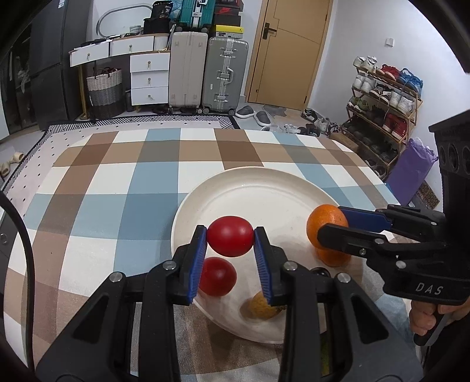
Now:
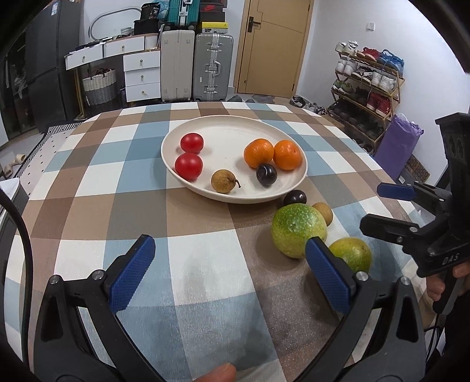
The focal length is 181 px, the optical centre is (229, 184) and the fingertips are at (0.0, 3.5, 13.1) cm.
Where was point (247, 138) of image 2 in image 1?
[286, 200]
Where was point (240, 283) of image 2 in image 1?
out of view
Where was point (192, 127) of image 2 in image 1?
[215, 188]
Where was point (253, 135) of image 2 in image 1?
[292, 197]
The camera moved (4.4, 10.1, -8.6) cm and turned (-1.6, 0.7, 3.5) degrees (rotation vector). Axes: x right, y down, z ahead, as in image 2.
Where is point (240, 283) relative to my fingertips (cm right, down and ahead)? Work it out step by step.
Match in image 1: out of view, so can't triangulate
Depth ≈ 14.8 cm
Right of the camera ≈ 0.9 cm
Down from the camera ≈ 9.1 cm
Offset = (right, down, depth) − fingertips = (0.9, 9.1, 14.8) − (0.0, 3.5, 13.1) = (0.9, 5.6, 1.7) cm
Is that point where the fingertips would close? no
